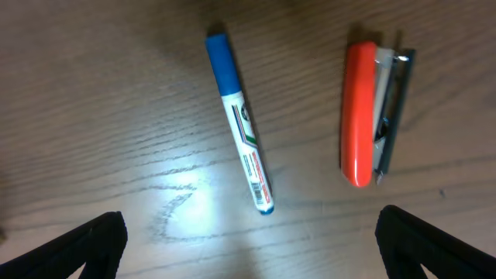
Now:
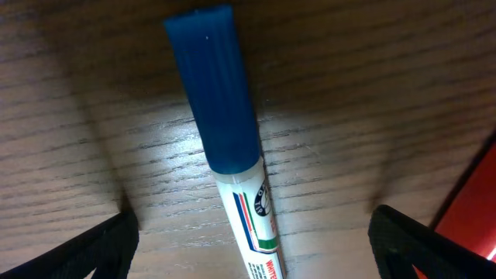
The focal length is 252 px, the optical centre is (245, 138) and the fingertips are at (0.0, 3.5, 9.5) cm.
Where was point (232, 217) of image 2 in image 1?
[232, 122]
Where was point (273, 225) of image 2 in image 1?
[252, 129]
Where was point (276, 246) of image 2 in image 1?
[256, 143]
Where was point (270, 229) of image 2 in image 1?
[252, 130]
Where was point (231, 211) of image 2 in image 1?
[231, 118]
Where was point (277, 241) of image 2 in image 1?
[256, 140]
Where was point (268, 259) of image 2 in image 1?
[252, 150]
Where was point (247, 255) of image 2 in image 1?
[242, 148]
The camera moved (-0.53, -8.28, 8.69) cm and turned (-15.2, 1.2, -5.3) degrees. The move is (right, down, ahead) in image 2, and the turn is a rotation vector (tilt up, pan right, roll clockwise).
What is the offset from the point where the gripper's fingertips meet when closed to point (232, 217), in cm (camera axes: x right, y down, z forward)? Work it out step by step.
Match in image 1: (232, 122)
Lens distortion: small
Corrected for the turn = (232, 122) rotated by (15.2, -1.2, 5.3) degrees = (231, 51)
Parallax in y = 51 - 217 = -166 px
Pixels from centre = 51 - 138 = -87 px
Depth = (focal length × move down - pixels from centre × move ahead) / parallax = (252 × (-8.28) - (-87) × 8.69) / (-166) = (-2086.56 - (-756.03)) / (-166) = -1330.53 / (-166) = 8.0 cm
Right of the camera = (x - centre x) × depth / focal length = (232 - 245) × 8.0 / 252 = -0.4 cm
Down from the camera = (y - centre y) × depth / focal length = (217 - 138) × 8.0 / 252 = 2.5 cm
From the fingertips = (right, down, depth) - fingertips = (-0.4, 2.5, 8.0) - (0.0, 3.5, 9.5) = (-0.4, -1.0, -1.5) cm
If I closed now, would that point be between the fingertips? maybe
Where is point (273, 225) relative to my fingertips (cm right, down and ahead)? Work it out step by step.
Match in image 1: (252, 129)
Lens distortion: small
Corrected for the turn = (252, 129) rotated by (15.2, -1.2, 5.3) degrees = (251, 60)
Parallax in y = 60 - 225 = -165 px
Pixels from centre = 60 - 138 = -78 px
Depth = (focal length × move down - pixels from centre × move ahead) / parallax = (252 × (-8.28) - (-78) × 8.69) / (-165) = (-2086.56 - (-677.82)) / (-165) = -1408.74 / (-165) = 8.5 cm
Right of the camera = (x - centre x) × depth / focal length = (273 - 245) × 8.5 / 252 = 0.9 cm
Down from the camera = (y - centre y) × depth / focal length = (225 - 138) × 8.5 / 252 = 2.9 cm
From the fingertips = (right, down, depth) - fingertips = (0.9, 2.9, 8.5) - (0.0, 3.5, 9.5) = (0.9, -0.6, -1.0) cm
If I closed now, would that point be between the fingertips? yes
